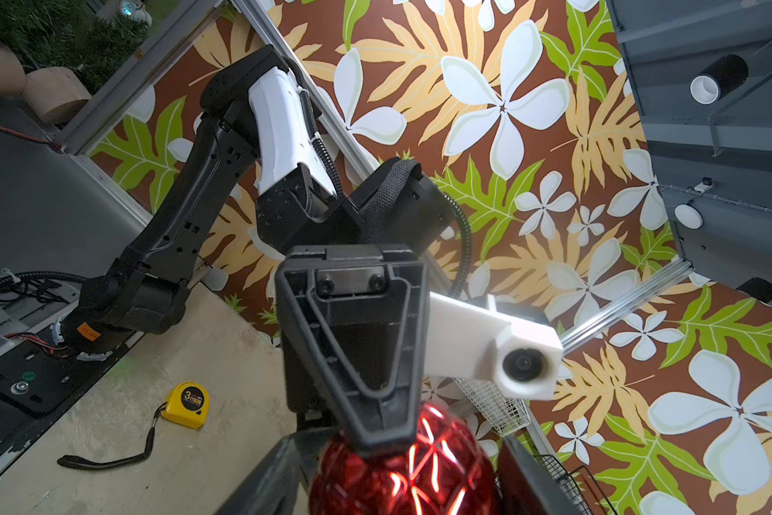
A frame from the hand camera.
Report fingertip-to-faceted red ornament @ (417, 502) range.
2.2 centimeters, roughly.
